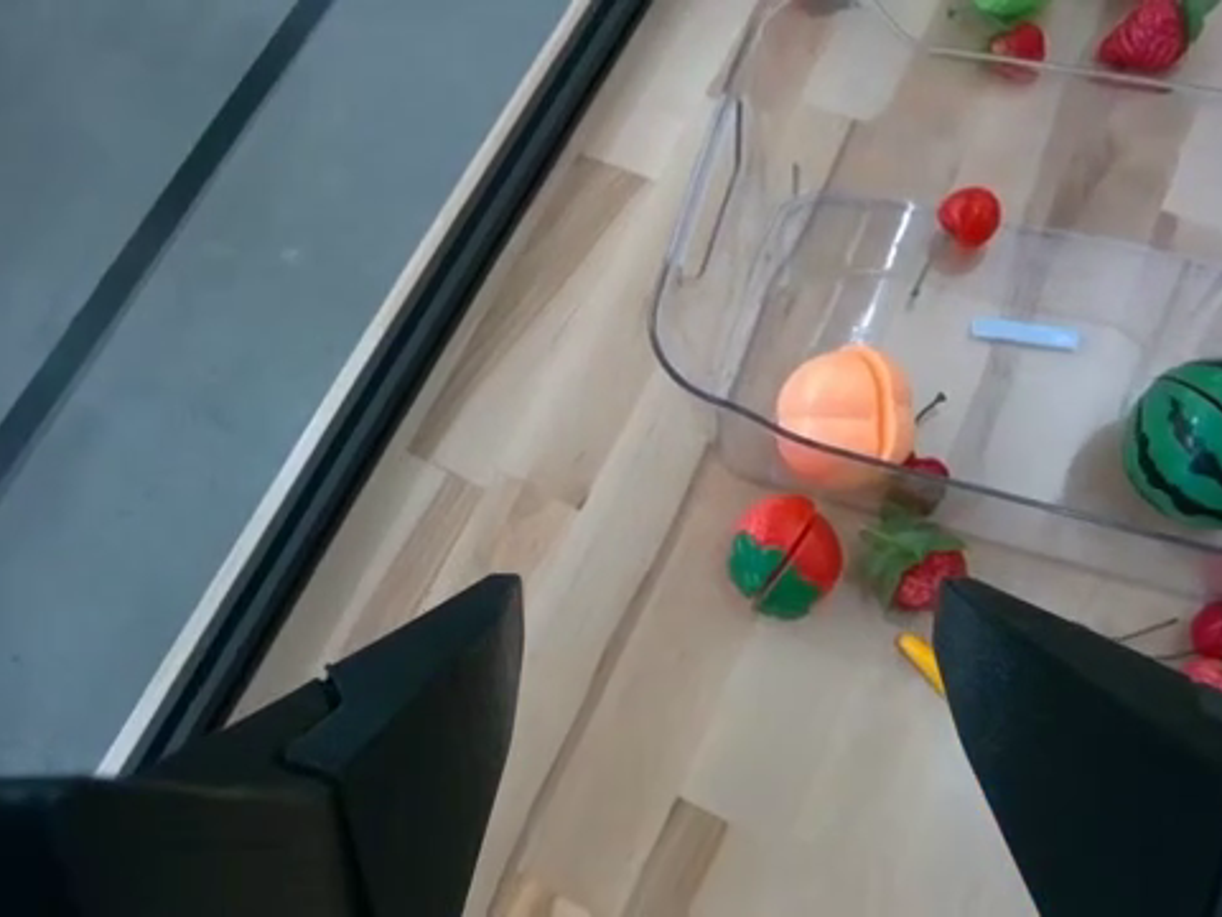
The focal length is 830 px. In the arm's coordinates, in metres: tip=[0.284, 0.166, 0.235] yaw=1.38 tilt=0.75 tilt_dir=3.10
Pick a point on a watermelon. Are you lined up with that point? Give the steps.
Watermelon: at (1220, 439)
Where the gripper would land if lowered straight down: (769, 742)
Gap right in the picture ≈ 0.159 m
Gap up in the picture ≈ 0.092 m
Picture right, in the arm's axes = (cos(yaw), sin(yaw)) = (cos(1.38), sin(1.38)) = (0.190, 0.982)
Picture up, in the arm's axes = (-sin(yaw), cos(yaw)) = (-0.982, 0.190)
Move = gap right × picture right + gap up × picture up = 0.159 × (0.190, 0.982) + 0.092 × (-0.982, 0.190) = (-0.060, 0.174) m
Goal = tip + move = (0.284, 0.166) + (-0.060, 0.174) = (0.224, 0.340) m
Distance to move = √((-0.060)² + 0.174²) = 0.184 m
Lined up (within 0.02 m)? 0.184 ≥ 0.02, so no
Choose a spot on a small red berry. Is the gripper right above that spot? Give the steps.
Small red berry: at (971, 215)
Where the gripper would land if lowered straight down: (769, 742)
Gap right in the picture ≈ 0.098 m
Gap up in the picture ≈ 0.213 m
Picture right, in the arm's axes = (cos(yaw), sin(yaw)) = (cos(1.38), sin(1.38)) = (0.190, 0.982)
Picture up, in the arm's axes = (-sin(yaw), cos(yaw)) = (-0.982, 0.190)
Move = gap right × picture right + gap up × picture up = 0.098 × (0.190, 0.982) + 0.213 × (-0.982, 0.190) = (-0.191, 0.137) m
Goal = tip + move = (0.284, 0.166) + (-0.191, 0.137) = (0.093, 0.303) m
Distance to move = √((-0.191)² + 0.137²) = 0.235 m
Lined up (within 0.02 m)? 0.235 ≥ 0.02, so no
